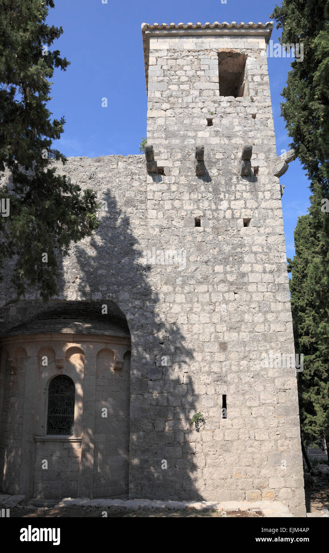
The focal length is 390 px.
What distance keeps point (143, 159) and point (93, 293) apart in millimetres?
3544

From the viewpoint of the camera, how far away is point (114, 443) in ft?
26.9

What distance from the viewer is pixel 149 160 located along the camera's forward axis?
368 inches

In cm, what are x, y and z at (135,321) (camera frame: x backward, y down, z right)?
(-866, 99, -64)

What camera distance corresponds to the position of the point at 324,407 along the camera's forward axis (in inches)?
468

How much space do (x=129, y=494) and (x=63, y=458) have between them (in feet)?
4.87

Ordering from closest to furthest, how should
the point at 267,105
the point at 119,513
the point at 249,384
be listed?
the point at 119,513, the point at 249,384, the point at 267,105

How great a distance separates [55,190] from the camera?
713 centimetres

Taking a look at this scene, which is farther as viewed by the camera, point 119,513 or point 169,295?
point 169,295

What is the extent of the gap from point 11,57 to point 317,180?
6.41 m

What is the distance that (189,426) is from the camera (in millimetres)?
8031

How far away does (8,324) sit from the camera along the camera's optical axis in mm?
9578

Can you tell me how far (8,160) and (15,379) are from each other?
4.72 meters

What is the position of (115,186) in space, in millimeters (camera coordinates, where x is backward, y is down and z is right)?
(-9672, -2222, -1207)

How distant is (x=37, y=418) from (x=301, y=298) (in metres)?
9.25

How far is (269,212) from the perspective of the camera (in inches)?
363

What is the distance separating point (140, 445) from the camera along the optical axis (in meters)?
7.95

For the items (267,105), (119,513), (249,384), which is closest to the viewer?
(119,513)

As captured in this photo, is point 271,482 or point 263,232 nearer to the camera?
point 271,482

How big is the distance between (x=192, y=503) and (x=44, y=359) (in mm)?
4106

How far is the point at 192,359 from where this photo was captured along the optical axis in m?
8.40

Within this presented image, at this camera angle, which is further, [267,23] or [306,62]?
[267,23]

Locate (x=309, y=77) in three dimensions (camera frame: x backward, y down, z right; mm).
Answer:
(-8734, -4434, 3234)
